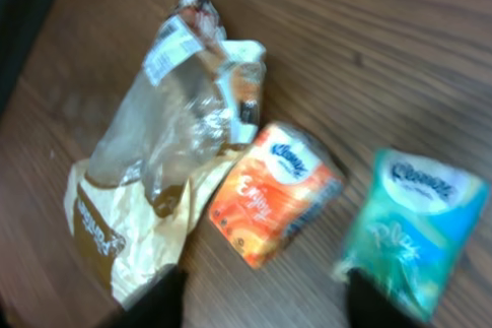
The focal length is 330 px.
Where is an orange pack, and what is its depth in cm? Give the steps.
Pixel: (271, 193)
Edges: (224, 236), (320, 141)
Apparent span = √((320 − 224)² + (236 − 141)²) = 135 px
True span ≈ 8.0 cm
Depth = focal length × true span / apparent span = 330 × 8.0 / 135 = 19.6 cm
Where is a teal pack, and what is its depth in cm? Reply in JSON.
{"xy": [413, 230], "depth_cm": 15.2}
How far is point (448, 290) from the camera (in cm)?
17.0
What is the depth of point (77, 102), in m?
0.304
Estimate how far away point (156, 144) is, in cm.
21.0
